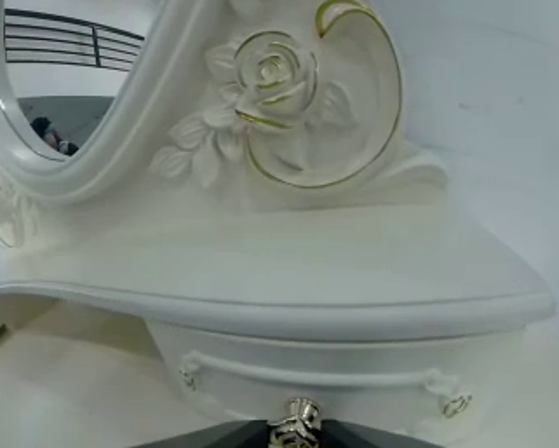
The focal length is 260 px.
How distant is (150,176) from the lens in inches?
10.20

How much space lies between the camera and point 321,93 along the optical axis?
0.18m

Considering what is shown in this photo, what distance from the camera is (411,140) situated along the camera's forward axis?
0.19m

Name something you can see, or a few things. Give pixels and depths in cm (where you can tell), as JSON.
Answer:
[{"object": "metal knob", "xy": [298, 429], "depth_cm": 8.1}, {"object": "drawer", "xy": [323, 372]}]

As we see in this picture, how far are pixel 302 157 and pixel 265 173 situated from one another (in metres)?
0.03

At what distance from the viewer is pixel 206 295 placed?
10.4 cm

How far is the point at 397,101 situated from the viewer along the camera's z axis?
17.5cm

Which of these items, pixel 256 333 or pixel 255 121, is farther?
pixel 255 121

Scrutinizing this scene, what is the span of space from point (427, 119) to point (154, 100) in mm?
220

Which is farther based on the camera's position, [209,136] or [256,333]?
[209,136]

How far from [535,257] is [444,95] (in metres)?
0.16

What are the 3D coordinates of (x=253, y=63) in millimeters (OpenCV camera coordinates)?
(-19, -117, 189)

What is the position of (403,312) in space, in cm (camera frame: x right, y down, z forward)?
(4.7, 3.2, 8.9)

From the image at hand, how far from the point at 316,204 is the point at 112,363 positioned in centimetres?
25.0

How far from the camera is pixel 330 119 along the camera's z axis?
0.630 ft

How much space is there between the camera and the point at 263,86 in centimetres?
18.5

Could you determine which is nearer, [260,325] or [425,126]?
[260,325]

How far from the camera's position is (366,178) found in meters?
0.20
